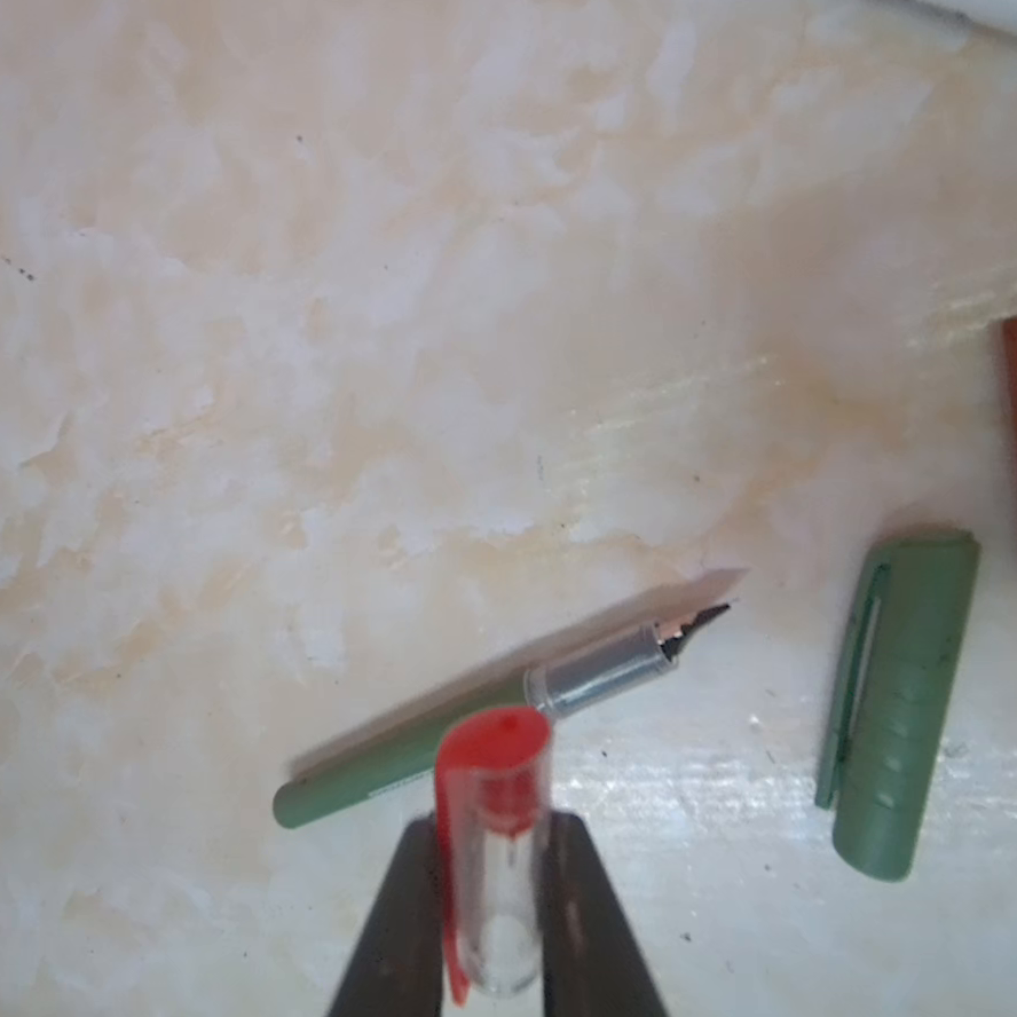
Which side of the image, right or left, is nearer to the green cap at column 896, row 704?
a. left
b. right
b
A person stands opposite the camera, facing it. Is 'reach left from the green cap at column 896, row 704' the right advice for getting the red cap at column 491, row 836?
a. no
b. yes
a
